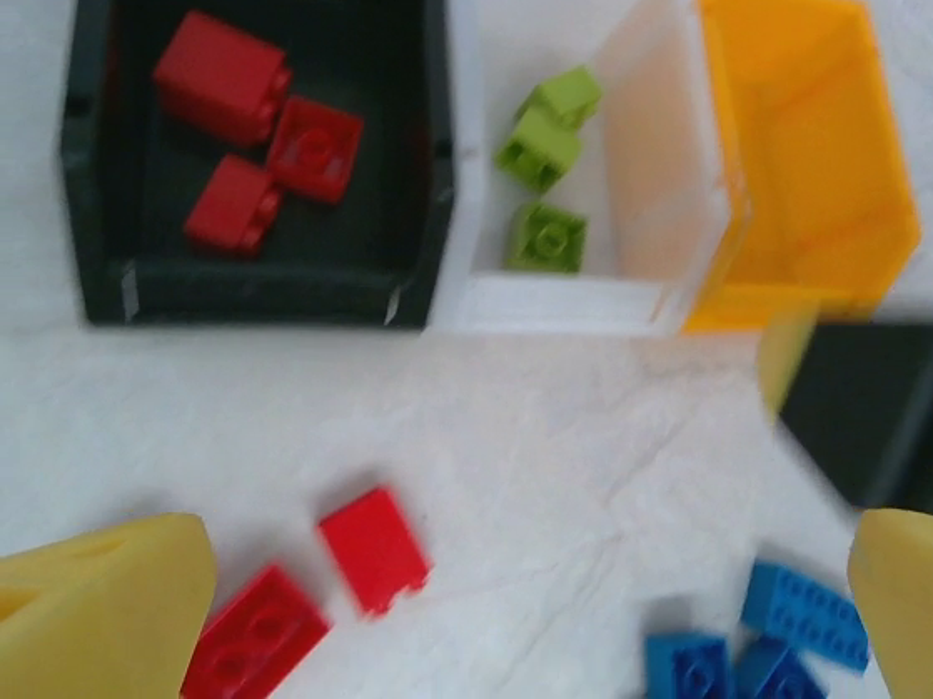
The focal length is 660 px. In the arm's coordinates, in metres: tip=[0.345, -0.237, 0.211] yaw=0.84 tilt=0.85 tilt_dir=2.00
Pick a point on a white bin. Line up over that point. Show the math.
White bin: pixel (501, 15)
Where the gripper would land: (332, 524)
Gap right in the image ~ 0.059 m
Gap up in the image ~ 0.238 m
Image right, in the arm's axes = (cos(yaw), sin(yaw)) = (cos(0.84), sin(0.84)) = (0.667, 0.745)
Image up, in the arm's axes = (-sin(yaw), cos(yaw)) = (-0.745, 0.667)
Move = gap right * image right + gap up * image up = 0.059 * (0.667, 0.745) + 0.238 * (-0.745, 0.667) = (-0.138, 0.203) m
Target = tip + move = (0.345, -0.237) + (-0.138, 0.203) = (0.207, -0.034) m
Length of the move = sqrt((-0.138)**2 + 0.203**2) = 0.245 m
Lined up before the move (within 0.02 m)? 0.245 >= 0.02, so no
